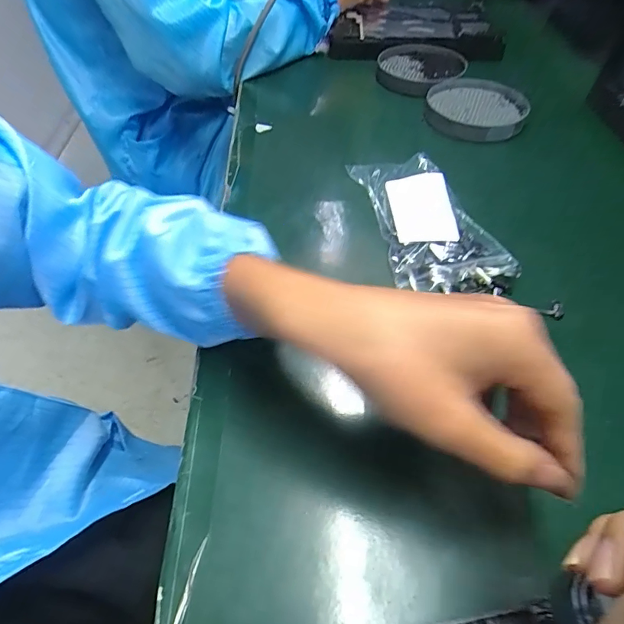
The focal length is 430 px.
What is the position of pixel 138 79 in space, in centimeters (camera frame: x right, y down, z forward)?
(-25.0, -33.7, 62.6)

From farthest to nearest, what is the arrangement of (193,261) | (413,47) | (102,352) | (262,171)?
(102,352)
(262,171)
(413,47)
(193,261)

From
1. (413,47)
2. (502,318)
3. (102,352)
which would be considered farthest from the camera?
(102,352)

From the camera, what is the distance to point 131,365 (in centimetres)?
118.6

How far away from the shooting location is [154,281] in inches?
9.81

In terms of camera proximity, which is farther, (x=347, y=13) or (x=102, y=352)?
(x=102, y=352)

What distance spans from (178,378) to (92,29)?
82.0 cm

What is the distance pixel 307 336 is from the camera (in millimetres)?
197

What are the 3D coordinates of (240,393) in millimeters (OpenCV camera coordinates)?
(-47, 53, 282)

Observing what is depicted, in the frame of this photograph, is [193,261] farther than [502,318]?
Yes

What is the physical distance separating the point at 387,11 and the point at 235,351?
64.3cm

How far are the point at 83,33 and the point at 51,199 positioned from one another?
0.517 m

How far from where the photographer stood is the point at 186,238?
0.248m

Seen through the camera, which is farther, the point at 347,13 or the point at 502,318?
the point at 347,13

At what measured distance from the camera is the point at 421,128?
532 millimetres

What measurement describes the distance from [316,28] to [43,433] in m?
0.632

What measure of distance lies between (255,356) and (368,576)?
6.09 inches

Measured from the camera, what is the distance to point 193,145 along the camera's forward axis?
82.7 centimetres

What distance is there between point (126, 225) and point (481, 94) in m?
0.474

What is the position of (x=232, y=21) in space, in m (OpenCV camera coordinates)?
(-0.099, -0.361, 0.538)

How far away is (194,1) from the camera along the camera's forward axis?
20.35 inches

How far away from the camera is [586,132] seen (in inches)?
19.67

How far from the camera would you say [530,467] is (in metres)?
0.176
